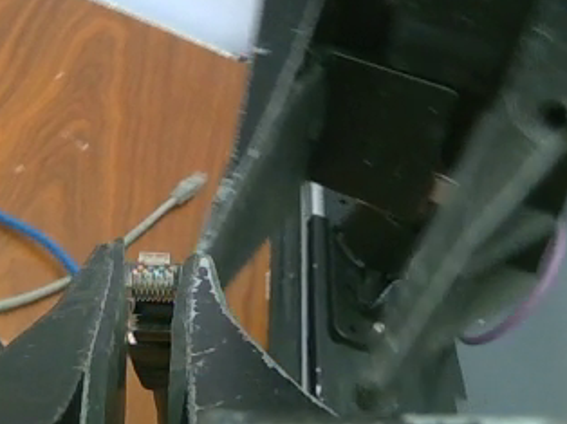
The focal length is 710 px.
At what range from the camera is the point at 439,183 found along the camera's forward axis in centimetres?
21.9

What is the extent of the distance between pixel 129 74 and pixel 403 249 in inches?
11.50

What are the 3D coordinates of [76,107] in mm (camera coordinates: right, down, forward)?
(-175, -88, 575)

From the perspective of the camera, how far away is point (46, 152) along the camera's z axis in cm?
52.2

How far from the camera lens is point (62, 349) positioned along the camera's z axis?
8.9 cm

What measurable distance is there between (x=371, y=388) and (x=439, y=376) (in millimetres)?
403

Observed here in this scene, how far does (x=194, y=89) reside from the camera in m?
0.675

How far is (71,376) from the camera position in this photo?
0.080 meters

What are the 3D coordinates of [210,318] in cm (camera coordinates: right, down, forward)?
(-1.1, 1.5, 10.3)

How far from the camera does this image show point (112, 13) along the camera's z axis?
70.0 centimetres

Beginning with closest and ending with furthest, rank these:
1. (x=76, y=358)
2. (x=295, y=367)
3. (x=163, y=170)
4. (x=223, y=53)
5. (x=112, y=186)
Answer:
(x=76, y=358) < (x=295, y=367) < (x=112, y=186) < (x=163, y=170) < (x=223, y=53)

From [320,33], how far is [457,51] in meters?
0.038

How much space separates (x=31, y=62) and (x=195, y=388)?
0.568 meters

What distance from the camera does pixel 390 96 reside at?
0.694ft

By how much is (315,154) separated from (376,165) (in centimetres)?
2.0

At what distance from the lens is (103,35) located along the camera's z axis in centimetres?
66.6

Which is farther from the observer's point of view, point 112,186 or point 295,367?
point 112,186

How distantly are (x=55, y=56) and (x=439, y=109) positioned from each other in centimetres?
48.1

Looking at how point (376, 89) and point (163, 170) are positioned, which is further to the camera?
point (163, 170)

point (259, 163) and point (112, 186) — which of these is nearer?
point (259, 163)

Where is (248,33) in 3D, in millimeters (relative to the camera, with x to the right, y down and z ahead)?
(-40, -204, 792)

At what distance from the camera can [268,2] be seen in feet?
0.648

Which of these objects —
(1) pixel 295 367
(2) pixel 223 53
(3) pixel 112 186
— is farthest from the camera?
(2) pixel 223 53
